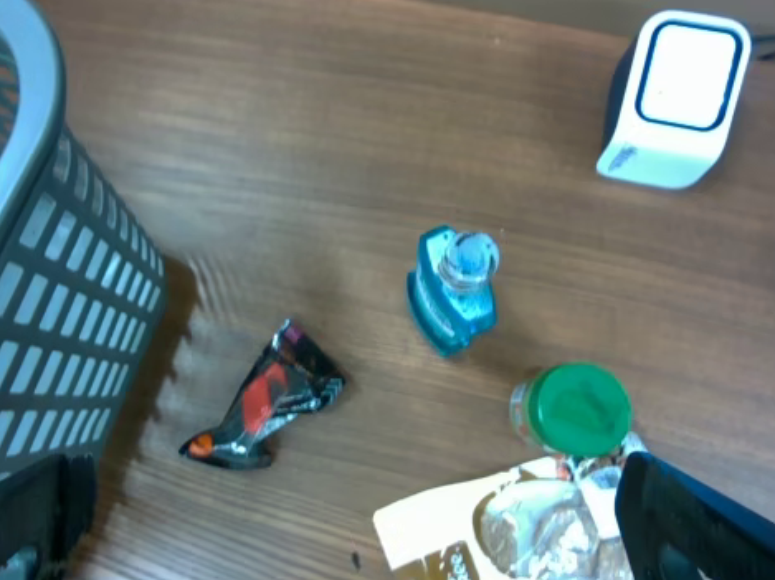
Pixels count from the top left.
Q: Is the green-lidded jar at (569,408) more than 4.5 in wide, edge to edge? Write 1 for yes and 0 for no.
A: 0
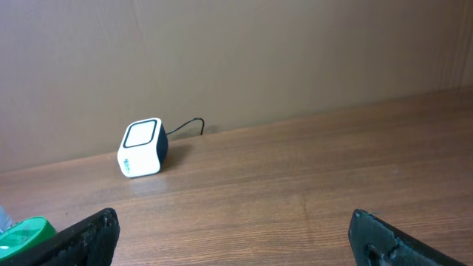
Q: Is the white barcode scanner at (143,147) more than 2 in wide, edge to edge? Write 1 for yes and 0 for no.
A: 1
